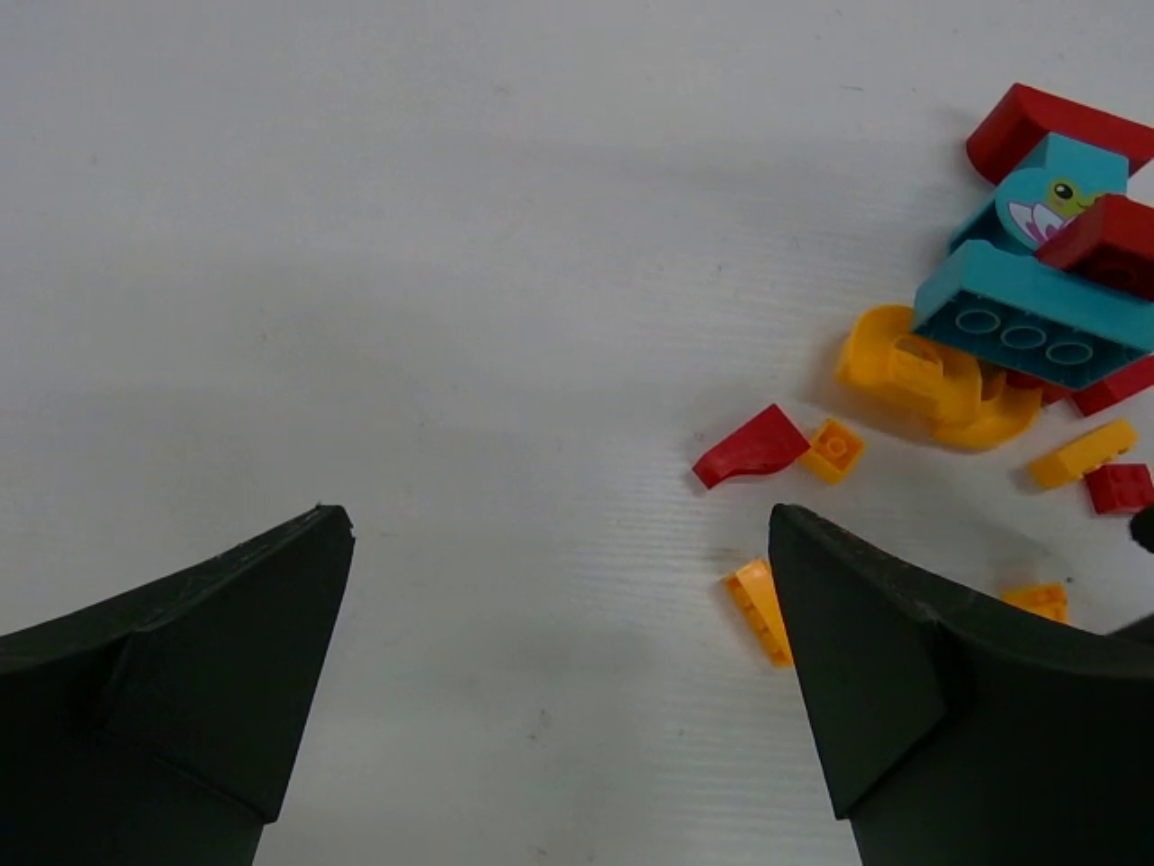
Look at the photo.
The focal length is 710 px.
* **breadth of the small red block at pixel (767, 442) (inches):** 0.6
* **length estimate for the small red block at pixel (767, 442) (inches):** 1.3
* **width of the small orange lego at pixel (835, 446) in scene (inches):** 0.6
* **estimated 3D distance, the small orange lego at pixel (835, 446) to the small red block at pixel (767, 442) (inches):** 1.1
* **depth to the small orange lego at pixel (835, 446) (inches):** 9.3
